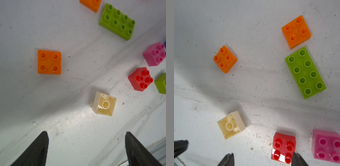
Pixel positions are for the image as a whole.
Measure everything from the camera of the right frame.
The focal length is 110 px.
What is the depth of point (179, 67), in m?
0.222
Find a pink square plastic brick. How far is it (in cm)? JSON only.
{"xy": [327, 146], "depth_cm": 14.0}
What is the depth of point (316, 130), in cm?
15.7
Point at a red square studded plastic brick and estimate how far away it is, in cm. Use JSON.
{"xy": [283, 146], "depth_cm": 15.5}
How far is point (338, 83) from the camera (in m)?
0.153
